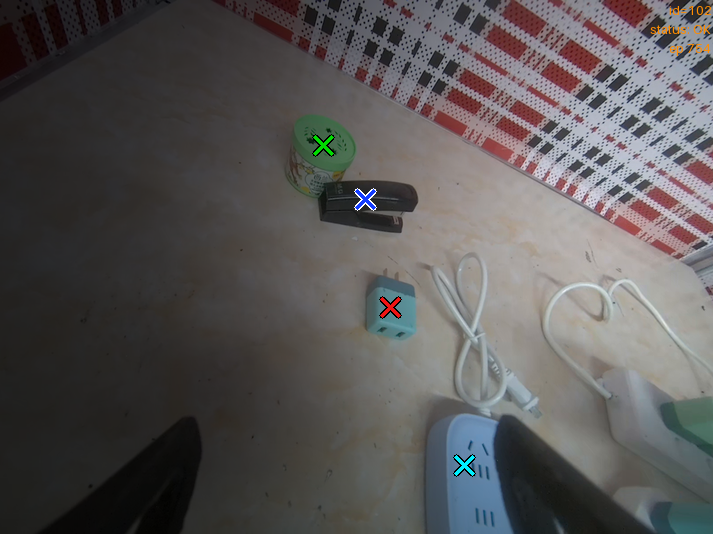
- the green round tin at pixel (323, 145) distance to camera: 31 cm
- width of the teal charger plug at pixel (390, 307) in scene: 5 cm
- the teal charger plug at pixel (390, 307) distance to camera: 27 cm
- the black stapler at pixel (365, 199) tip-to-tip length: 10 cm
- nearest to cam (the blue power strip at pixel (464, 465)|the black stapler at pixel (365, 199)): The blue power strip
